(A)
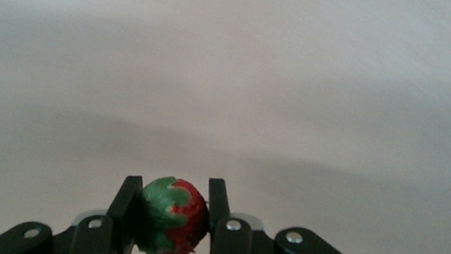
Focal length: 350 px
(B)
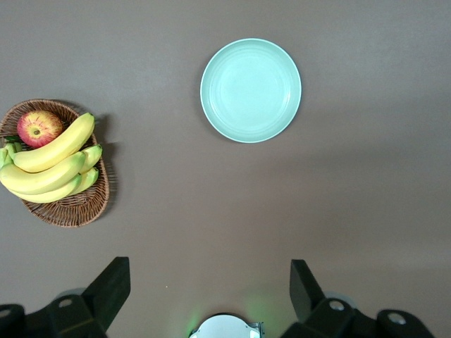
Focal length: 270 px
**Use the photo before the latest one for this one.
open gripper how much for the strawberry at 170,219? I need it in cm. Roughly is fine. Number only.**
3

